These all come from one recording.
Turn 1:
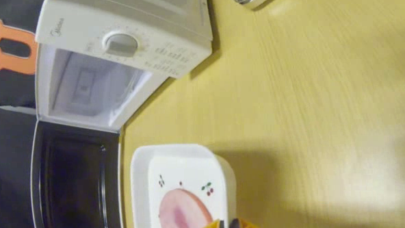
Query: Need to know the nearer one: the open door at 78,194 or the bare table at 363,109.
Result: the bare table
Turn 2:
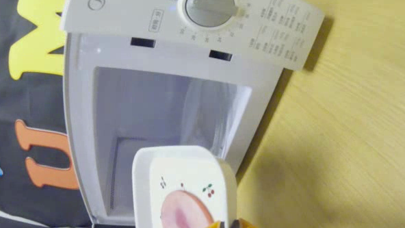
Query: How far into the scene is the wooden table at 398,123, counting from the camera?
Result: around 4.4 inches
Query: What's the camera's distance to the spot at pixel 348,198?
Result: around 5.6 inches
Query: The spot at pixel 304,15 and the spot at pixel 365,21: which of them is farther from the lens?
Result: the spot at pixel 304,15
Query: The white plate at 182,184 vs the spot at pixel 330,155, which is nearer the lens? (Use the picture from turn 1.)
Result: the spot at pixel 330,155
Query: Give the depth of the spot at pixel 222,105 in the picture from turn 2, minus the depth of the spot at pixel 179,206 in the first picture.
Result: 4.3 inches
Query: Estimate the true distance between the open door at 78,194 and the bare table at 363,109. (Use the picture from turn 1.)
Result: around 22.9 inches
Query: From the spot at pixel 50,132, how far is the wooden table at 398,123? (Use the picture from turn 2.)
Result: around 30.3 inches
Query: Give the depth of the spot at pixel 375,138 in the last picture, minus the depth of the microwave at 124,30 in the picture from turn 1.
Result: -4.1 inches
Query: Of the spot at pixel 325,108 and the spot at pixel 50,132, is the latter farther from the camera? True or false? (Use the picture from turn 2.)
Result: true
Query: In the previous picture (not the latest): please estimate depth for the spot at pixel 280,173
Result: around 7.1 inches
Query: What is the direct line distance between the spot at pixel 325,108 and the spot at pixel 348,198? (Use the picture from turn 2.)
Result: around 3.9 inches
